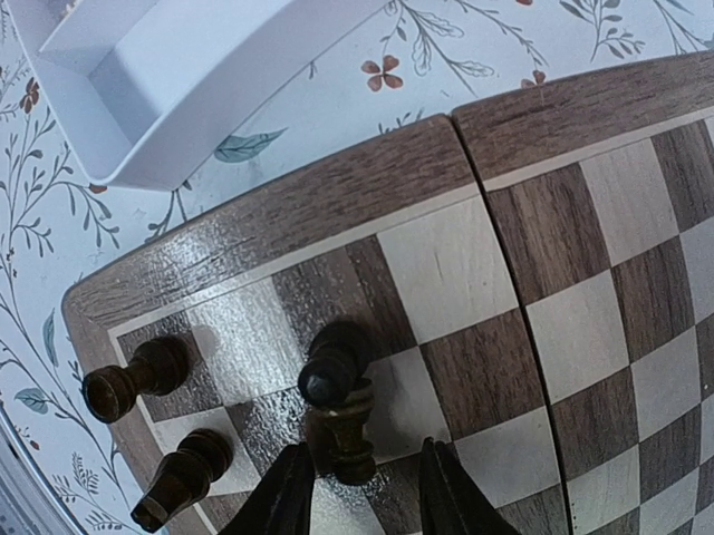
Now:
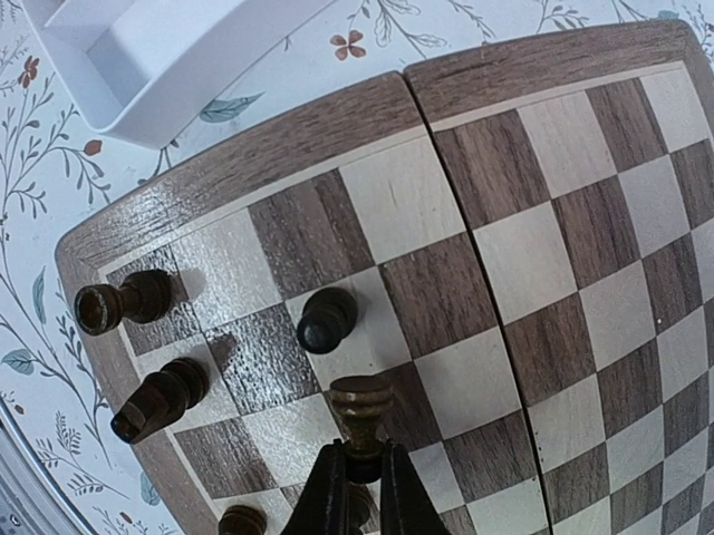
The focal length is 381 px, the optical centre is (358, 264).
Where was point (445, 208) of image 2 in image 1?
[497, 282]
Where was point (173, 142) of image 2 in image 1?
[185, 183]
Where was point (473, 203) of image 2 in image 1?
[528, 275]
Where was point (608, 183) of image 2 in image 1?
[669, 245]
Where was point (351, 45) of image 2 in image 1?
[386, 73]
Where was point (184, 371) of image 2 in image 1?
[205, 447]
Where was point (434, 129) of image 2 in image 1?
[487, 188]
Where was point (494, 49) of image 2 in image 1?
[555, 88]
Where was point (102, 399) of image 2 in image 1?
[119, 449]
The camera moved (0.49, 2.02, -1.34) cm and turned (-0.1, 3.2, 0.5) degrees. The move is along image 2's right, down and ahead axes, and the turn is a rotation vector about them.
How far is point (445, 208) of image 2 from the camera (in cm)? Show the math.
Same point in image 1: (497, 282)
Lens distortion: small
Corrected for the turn = (497, 282) rotated by (0.1, -3.2, -0.5) degrees = (473, 280)
Parallax in y = 280 − 208 = 72 px
Pixels from centre = 280 − 264 = 16 px
Depth = (focal length × move down − pixels from centre × move ahead) / parallax = (381 × 2.02 − 16 × (-1.34)) / 72 = (769.62 − (-21.44)) / 72 = 791.06 / 72 = 11.0 cm
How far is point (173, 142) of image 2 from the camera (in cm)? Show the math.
Same point in image 1: (185, 183)
Lens distortion: too large to triangulate
Depth by eye ≈ 13.4 cm
